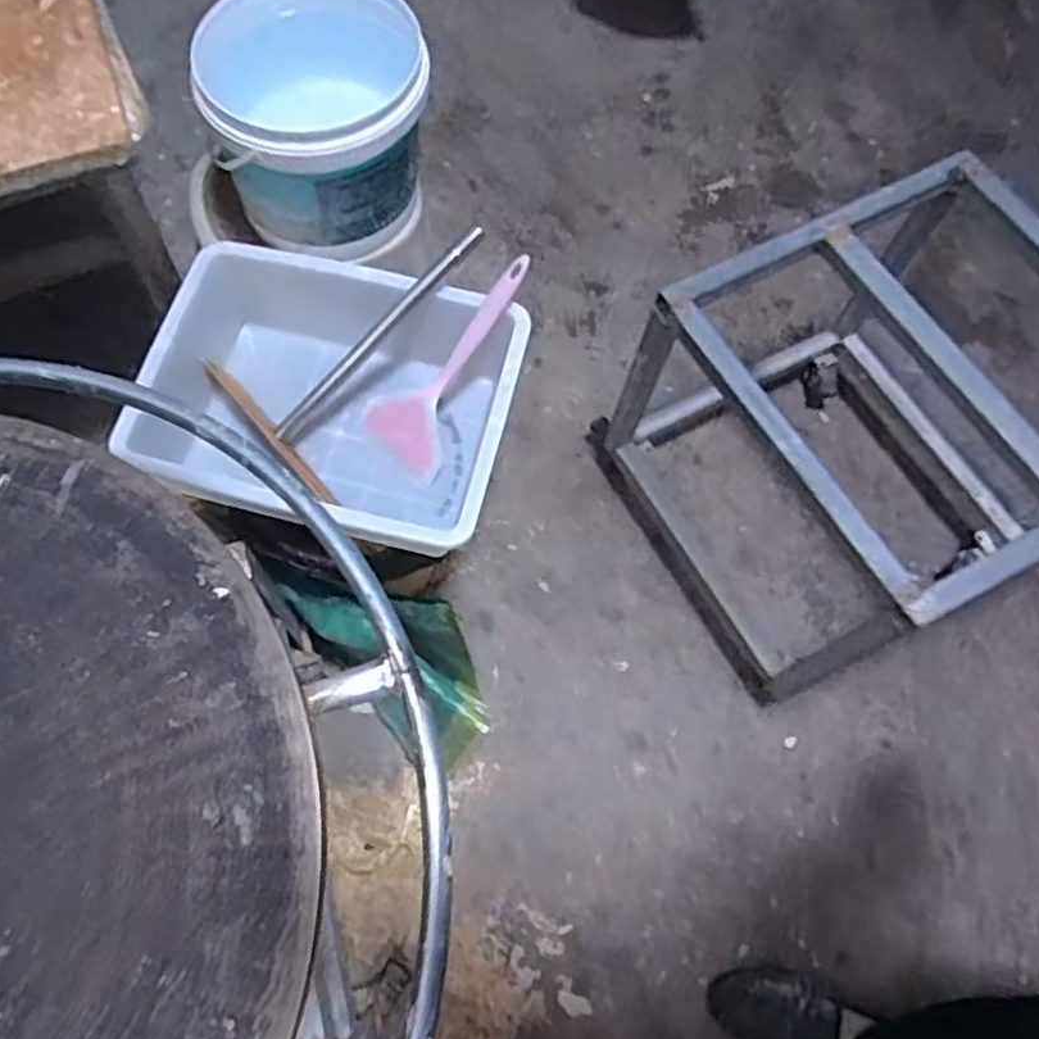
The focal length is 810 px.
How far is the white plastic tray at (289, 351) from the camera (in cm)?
85.9
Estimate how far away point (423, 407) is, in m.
0.803
